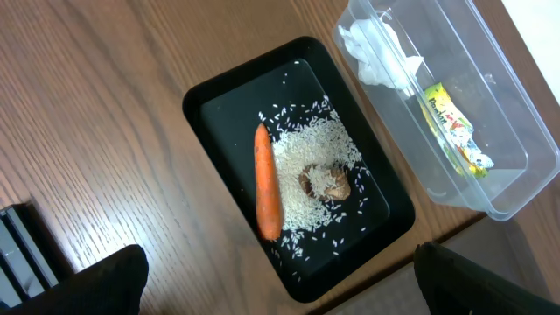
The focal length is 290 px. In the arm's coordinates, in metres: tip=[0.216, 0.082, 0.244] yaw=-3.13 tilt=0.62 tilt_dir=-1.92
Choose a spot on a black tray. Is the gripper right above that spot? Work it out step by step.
Black tray: pixel (211, 105)
Where the gripper would land: (228, 210)
Gap right in the picture ~ -0.025 m
Gap up in the picture ~ 0.126 m
Picture right, in the arm's axes = (cos(yaw), sin(yaw)) = (cos(-3.13), sin(-3.13)) = (-1.000, -0.012)
Picture up, in the arm's axes = (-sin(yaw), cos(yaw)) = (0.012, -1.000)
Move = gap right * picture right + gap up * picture up = -0.025 * (-1.000, -0.012) + 0.126 * (0.012, -1.000) = (0.027, -0.126) m
Goal = tip + move = (0.216, 0.082) + (0.027, -0.126) = (0.243, -0.044) m
Distance to move = sqrt(0.027**2 + (-0.126)**2) = 0.129 m
Lined up (within 0.02 m)? 0.129 >= 0.02, so no
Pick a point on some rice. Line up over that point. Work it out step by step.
Rice: pixel (306, 162)
Where the gripper would land: (228, 210)
Gap right in the picture ~ 0.096 m
Gap up in the picture ~ 0.061 m
Picture right, in the arm's axes = (cos(yaw), sin(yaw)) = (cos(-3.13), sin(-3.13)) = (-1.000, -0.012)
Picture up, in the arm's axes = (-sin(yaw), cos(yaw)) = (0.012, -1.000)
Move = gap right * picture right + gap up * picture up = 0.096 * (-1.000, -0.012) + 0.061 * (0.012, -1.000) = (-0.095, -0.062) m
Goal = tip + move = (0.216, 0.082) + (-0.095, -0.062) = (0.121, 0.020) m
Distance to move = sqrt((-0.095)**2 + (-0.062)**2) = 0.113 m
Lined up to begin with (within 0.02 m)? 0.113 >= 0.02, so no
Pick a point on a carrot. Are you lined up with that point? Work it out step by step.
Carrot: pixel (267, 178)
Where the gripper would land: (228, 210)
Gap right in the picture ~ 0.042 m
Gap up in the picture ~ 0.038 m
Picture right, in the arm's axes = (cos(yaw), sin(yaw)) = (cos(-3.13), sin(-3.13)) = (-1.000, -0.012)
Picture up, in the arm's axes = (-sin(yaw), cos(yaw)) = (0.012, -1.000)
Move = gap right * picture right + gap up * picture up = 0.042 * (-1.000, -0.012) + 0.038 * (0.012, -1.000) = (-0.042, -0.039) m
Goal = tip + move = (0.216, 0.082) + (-0.042, -0.039) = (0.174, 0.043) m
Distance to move = sqrt((-0.042)**2 + (-0.039)**2) = 0.057 m
Lined up (within 0.02 m)? 0.057 >= 0.02, so no
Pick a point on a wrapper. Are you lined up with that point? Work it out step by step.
Wrapper: pixel (455, 127)
Where the gripper would land: (228, 210)
Gap right in the picture ~ 0.313 m
Gap up in the picture ~ 0.117 m
Picture right, in the arm's axes = (cos(yaw), sin(yaw)) = (cos(-3.13), sin(-3.13)) = (-1.000, -0.012)
Picture up, in the arm's axes = (-sin(yaw), cos(yaw)) = (0.012, -1.000)
Move = gap right * picture right + gap up * picture up = 0.313 * (-1.000, -0.012) + 0.117 * (0.012, -1.000) = (-0.312, -0.121) m
Goal = tip + move = (0.216, 0.082) + (-0.312, -0.121) = (-0.096, -0.039) m
Distance to move = sqrt((-0.312)**2 + (-0.121)**2) = 0.335 m
Lined up (within 0.02 m)? 0.335 >= 0.02, so no
